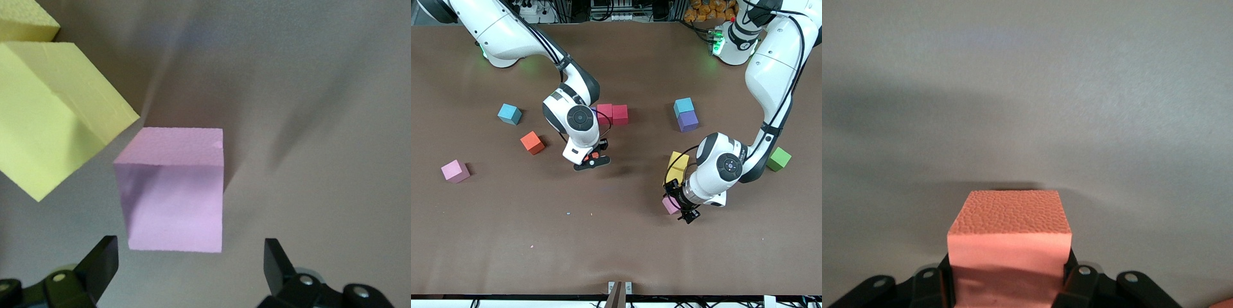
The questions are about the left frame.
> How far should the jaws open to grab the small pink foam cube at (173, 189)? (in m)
0.057
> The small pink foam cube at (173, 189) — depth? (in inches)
5.2
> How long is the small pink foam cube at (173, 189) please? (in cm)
8.2
